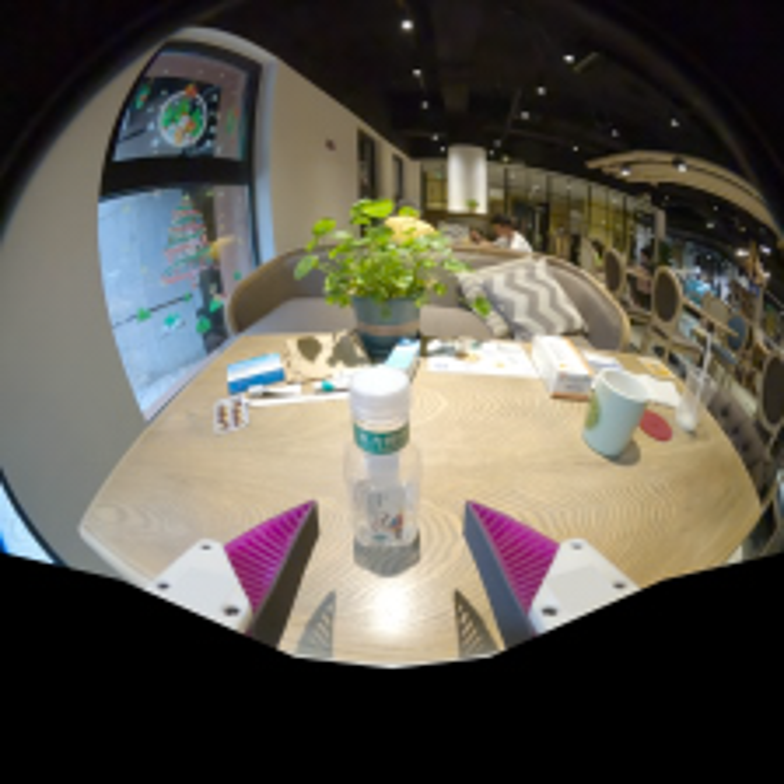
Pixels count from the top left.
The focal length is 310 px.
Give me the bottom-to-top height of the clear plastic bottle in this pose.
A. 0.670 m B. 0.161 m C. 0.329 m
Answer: B
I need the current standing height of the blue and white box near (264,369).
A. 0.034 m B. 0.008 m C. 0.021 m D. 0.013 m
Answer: A
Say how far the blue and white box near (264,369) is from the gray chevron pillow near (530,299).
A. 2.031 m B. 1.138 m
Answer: B
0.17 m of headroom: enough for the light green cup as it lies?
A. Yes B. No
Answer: A
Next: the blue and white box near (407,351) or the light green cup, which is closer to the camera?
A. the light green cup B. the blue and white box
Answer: A
